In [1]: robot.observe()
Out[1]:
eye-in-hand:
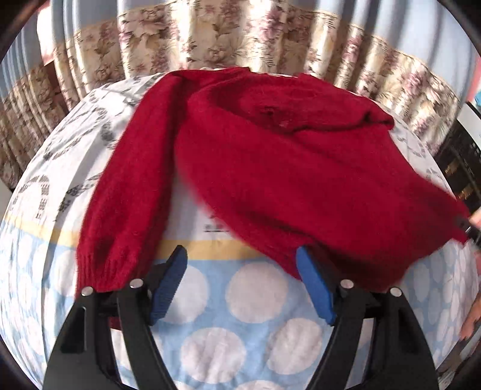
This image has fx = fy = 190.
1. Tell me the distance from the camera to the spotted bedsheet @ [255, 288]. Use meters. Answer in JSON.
{"value_m": 0.130}
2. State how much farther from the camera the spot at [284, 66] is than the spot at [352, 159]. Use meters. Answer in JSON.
{"value_m": 0.374}
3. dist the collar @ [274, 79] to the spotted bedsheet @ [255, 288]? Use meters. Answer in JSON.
{"value_m": 0.395}
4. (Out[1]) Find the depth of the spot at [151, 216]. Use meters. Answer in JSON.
{"value_m": 0.146}
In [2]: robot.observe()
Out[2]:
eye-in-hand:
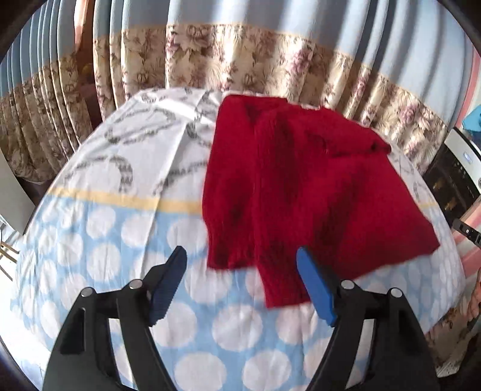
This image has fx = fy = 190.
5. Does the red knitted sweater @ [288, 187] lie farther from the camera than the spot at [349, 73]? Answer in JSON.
{"value": false}
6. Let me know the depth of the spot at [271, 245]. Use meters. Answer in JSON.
{"value_m": 0.179}
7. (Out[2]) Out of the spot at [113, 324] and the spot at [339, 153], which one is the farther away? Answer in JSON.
{"value": "spot at [339, 153]"}
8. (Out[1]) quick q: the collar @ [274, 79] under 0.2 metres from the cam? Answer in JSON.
{"value": false}
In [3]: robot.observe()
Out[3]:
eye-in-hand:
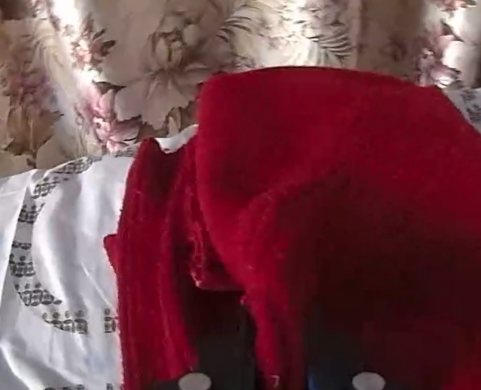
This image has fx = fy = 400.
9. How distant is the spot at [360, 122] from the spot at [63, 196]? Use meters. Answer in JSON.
{"value_m": 0.241}
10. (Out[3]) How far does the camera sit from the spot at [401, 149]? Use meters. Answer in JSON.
{"value_m": 0.186}
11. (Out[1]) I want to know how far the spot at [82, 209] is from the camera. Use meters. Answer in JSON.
{"value_m": 0.152}
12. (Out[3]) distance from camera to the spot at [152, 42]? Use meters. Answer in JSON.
{"value_m": 0.418}
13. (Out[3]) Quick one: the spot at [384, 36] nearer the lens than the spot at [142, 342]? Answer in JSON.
{"value": false}
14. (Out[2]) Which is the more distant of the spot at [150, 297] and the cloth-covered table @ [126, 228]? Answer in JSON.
{"value": "cloth-covered table @ [126, 228]"}
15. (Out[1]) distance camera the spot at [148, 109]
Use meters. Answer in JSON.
{"value_m": 0.222}
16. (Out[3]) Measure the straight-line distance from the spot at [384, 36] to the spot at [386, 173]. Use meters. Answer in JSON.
{"value_m": 0.458}
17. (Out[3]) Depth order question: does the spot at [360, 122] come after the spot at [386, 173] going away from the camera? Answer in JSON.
{"value": true}
